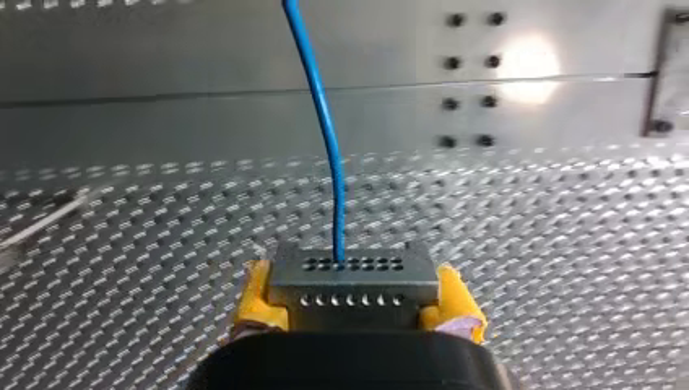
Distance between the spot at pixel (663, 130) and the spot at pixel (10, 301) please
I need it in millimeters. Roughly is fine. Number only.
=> 568
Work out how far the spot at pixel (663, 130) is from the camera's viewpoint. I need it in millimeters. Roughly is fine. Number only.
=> 392
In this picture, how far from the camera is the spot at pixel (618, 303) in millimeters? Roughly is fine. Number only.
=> 446
